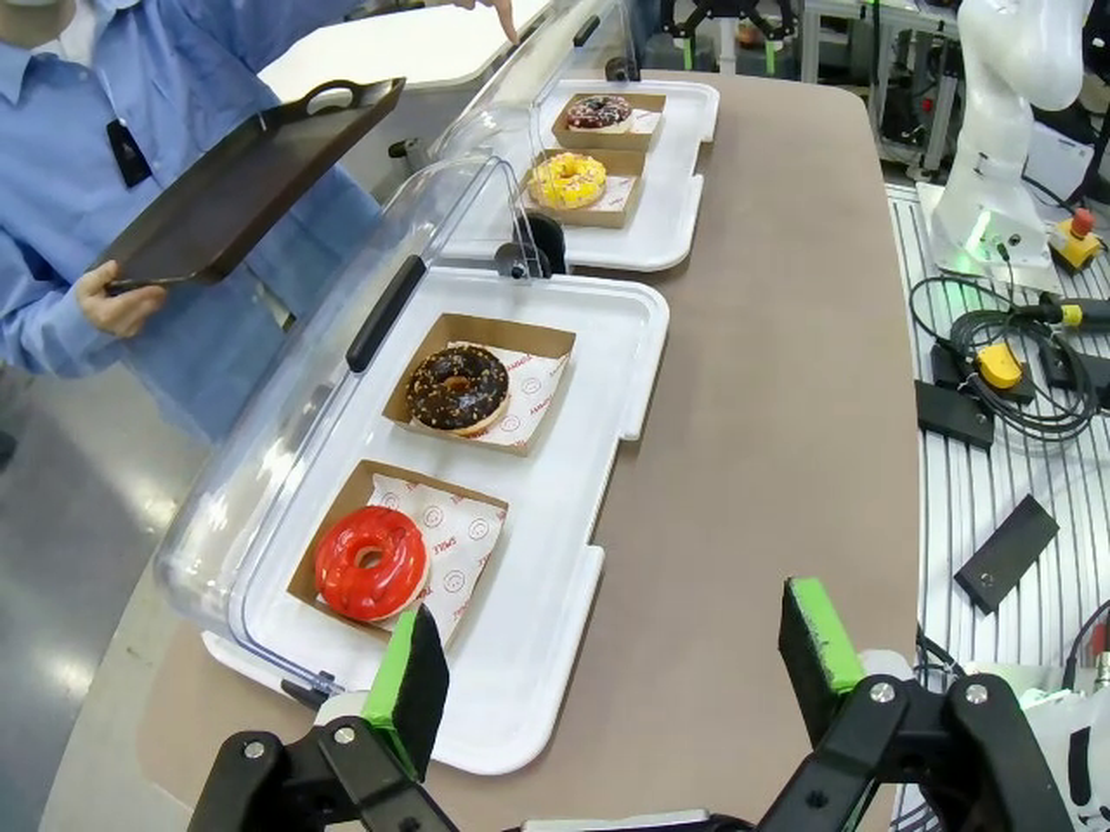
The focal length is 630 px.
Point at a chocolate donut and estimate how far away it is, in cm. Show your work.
Location: (457, 394)
Endpoints: (408, 390), (507, 390)
Size in pixels = 507 - 408 = 99 px
True size ≈ 8.9 cm
Distance = focal length × true size / size in pixels = 630 × 8.9 / 99 = 56.6 cm
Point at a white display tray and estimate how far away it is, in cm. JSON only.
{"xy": [514, 645], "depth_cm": 43.3}
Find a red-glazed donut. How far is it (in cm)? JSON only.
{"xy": [365, 593], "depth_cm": 43.8}
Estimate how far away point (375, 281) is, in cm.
39.8
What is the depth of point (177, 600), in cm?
31.2
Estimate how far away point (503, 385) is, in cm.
55.0
